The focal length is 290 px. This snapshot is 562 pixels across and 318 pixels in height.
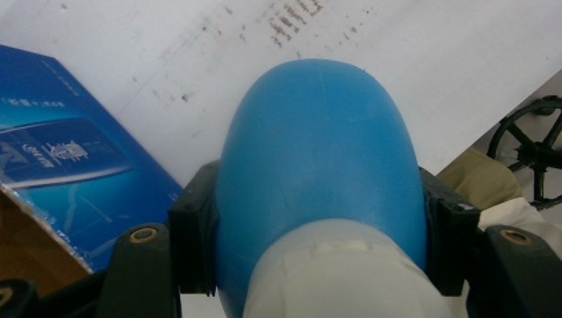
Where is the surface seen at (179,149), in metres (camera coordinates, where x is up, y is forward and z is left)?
(0.012, 0.325, 0.115)

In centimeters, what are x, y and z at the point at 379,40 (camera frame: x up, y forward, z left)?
(12.7, 30.6, -10.5)

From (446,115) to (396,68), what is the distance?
0.077 meters

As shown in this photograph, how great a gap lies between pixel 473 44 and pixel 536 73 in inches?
3.04

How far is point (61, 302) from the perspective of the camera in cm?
6.3

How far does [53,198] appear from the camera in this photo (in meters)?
0.183

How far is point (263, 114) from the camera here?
0.275 feet

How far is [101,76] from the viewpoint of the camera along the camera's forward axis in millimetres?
313

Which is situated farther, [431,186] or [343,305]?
[431,186]

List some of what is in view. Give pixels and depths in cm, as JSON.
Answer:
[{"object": "pale cap", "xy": [341, 274], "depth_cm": 5.1}]

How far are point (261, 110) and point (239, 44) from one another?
9.87 inches

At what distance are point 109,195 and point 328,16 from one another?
269 millimetres

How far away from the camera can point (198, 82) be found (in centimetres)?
31.4

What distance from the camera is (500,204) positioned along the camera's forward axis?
17.19 inches

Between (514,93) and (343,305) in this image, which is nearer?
(343,305)

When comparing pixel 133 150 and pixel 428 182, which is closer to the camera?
pixel 428 182

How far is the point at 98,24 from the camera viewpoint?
305 millimetres

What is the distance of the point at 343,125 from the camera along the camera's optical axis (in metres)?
0.081
